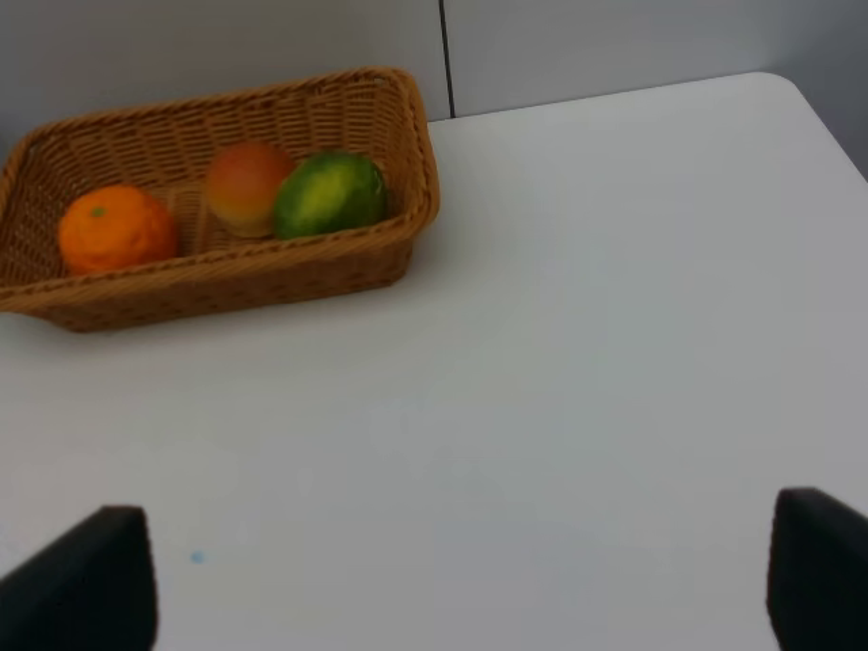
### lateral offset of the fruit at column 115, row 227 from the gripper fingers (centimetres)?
left 19.7 cm

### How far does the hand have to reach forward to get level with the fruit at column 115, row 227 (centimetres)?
roughly 39.4 cm

